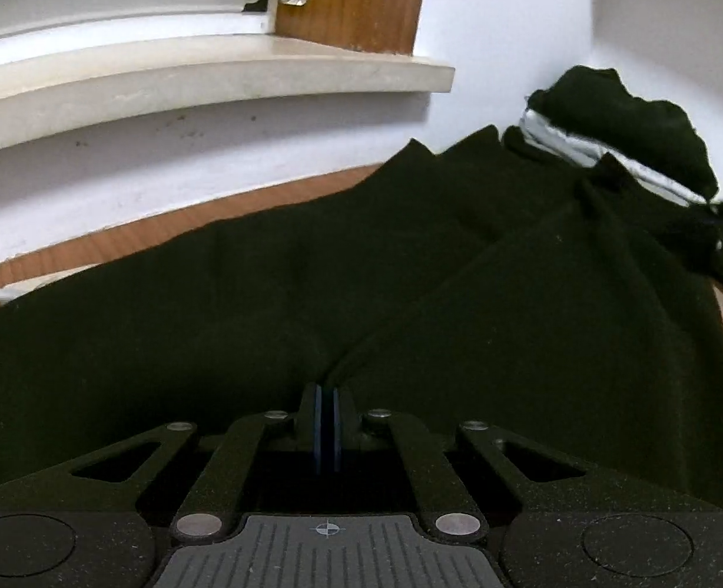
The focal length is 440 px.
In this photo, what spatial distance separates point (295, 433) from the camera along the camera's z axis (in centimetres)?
10.2

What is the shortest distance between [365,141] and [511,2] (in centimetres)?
29.5

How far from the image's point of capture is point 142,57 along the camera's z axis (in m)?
0.214

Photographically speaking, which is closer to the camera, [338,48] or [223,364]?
[223,364]

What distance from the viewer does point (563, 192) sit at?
47.1 cm

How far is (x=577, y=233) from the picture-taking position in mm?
376

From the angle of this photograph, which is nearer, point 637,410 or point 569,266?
point 637,410

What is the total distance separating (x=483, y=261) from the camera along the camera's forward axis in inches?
11.90

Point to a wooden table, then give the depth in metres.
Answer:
(216, 210), 0.302 metres

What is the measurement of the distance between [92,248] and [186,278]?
80mm

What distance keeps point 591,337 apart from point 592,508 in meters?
0.228

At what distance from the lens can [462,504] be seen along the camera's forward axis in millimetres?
65

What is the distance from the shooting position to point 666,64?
60.6cm

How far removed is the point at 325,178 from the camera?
37.7 centimetres

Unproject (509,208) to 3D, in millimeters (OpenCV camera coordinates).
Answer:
(139, -79, 394)

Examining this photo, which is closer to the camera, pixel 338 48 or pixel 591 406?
pixel 591 406

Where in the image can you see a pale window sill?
(142, 80)

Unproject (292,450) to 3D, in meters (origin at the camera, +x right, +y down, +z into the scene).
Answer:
(-0.015, 0.035, 0.093)

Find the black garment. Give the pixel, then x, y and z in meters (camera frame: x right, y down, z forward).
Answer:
(260, 310), at (-0.050, 0.008, 0.218)

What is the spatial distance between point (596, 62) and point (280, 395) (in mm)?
876
